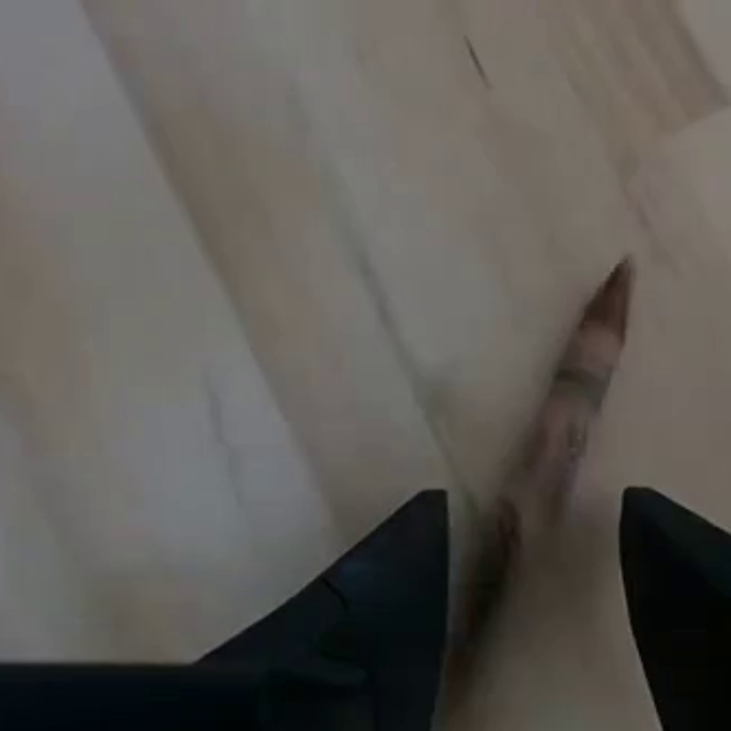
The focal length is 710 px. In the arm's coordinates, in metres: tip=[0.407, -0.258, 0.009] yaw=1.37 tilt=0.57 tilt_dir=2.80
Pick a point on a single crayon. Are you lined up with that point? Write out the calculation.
Single crayon: pixel (576, 396)
Going straight down, the gripper lands at: (536, 518)
Offset right in the picture ≈ 0.007 m
Offset up in the picture ≈ 0.020 m
Picture right, in the arm's axes = (cos(yaw), sin(yaw)) = (cos(1.37), sin(1.37)) = (0.199, 0.980)
Picture up, in the arm's axes = (-sin(yaw), cos(yaw)) = (-0.980, 0.199)
Move = offset right * picture right + offset up * picture up = 0.007 * (0.199, 0.980) + 0.020 * (-0.980, 0.199) = (-0.018, 0.011) m
New position = tip + move = (0.407, -0.258) + (-0.018, 0.011) = (0.389, -0.247) m
Distance to move = sqrt((-0.018)^2 + 0.011^2) = 0.021 m
Lined up (within 0.02 m)? 0.021 >= 0.02, so no
